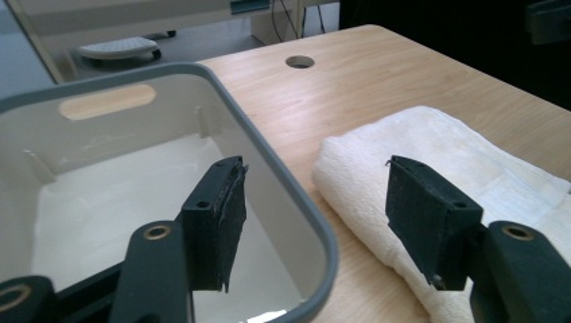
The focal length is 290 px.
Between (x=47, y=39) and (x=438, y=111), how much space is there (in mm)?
1372

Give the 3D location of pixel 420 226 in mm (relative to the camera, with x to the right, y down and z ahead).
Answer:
(38, 18, 81)

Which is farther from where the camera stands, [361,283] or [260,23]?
[260,23]

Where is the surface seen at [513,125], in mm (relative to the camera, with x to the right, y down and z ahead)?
(294, -46, 373)

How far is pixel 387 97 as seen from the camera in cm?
41.7

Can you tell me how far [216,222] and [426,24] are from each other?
4.107 feet

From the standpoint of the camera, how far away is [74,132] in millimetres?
279

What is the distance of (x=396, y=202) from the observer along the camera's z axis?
0.095 meters

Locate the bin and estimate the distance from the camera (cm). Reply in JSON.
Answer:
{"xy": [296, 195], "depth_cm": 17.3}

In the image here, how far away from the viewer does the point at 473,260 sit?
69 mm

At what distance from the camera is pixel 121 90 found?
0.922ft

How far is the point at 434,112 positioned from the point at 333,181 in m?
0.148

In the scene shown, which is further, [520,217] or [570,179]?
[570,179]

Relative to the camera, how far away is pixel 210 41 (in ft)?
6.266

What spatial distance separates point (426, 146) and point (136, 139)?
0.959 ft

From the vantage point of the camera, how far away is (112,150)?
304mm

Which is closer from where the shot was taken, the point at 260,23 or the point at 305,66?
the point at 305,66

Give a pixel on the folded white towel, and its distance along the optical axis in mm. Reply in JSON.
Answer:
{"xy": [473, 154], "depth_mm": 271}

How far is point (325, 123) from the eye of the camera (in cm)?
37.1
